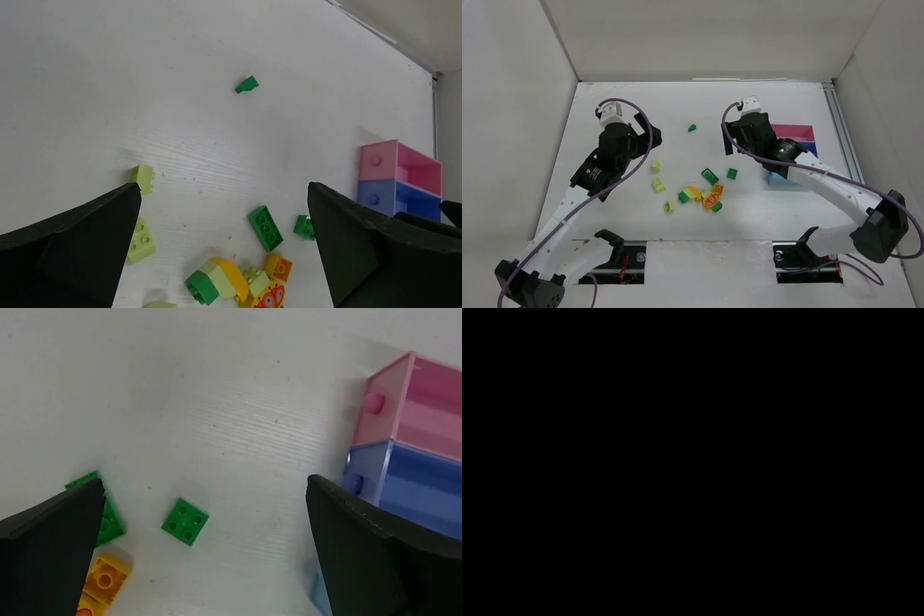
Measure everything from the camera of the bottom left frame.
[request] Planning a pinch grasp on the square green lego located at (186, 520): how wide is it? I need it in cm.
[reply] From the image, the width of the square green lego located at (186, 520) is estimated at 3.1 cm.
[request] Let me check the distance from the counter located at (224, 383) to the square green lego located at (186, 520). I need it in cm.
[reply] The 3D distance between the counter located at (224, 383) and the square green lego located at (186, 520) comes to 13.5 cm.
